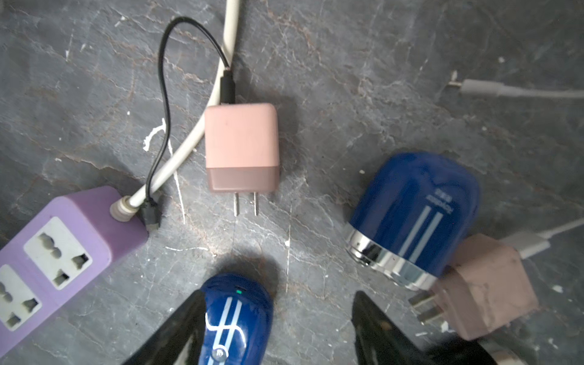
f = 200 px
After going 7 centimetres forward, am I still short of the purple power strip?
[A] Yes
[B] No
B

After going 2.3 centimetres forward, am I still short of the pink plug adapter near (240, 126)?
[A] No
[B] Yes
B

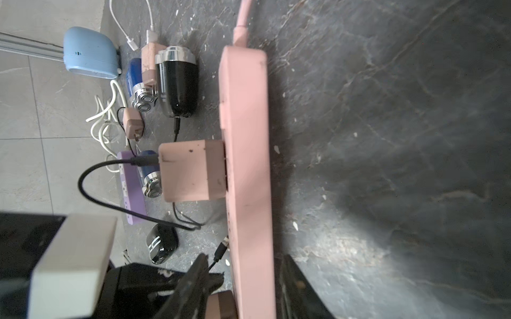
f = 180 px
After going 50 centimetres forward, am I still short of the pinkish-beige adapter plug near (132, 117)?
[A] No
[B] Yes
A

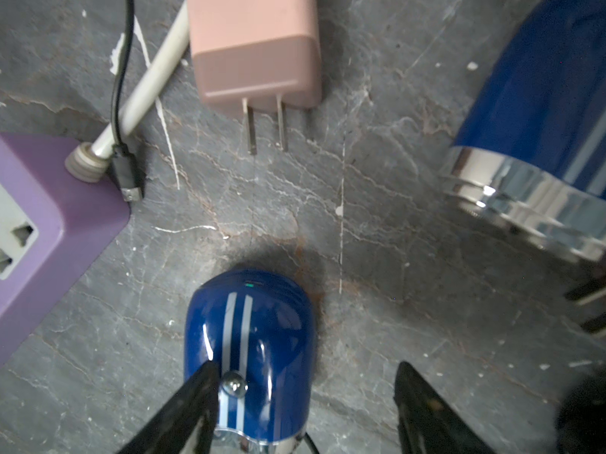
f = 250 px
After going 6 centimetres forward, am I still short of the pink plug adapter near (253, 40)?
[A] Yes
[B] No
B

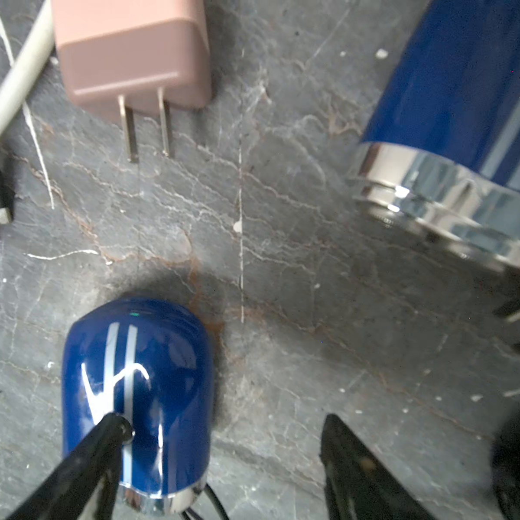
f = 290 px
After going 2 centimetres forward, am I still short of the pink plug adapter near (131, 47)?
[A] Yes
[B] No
A

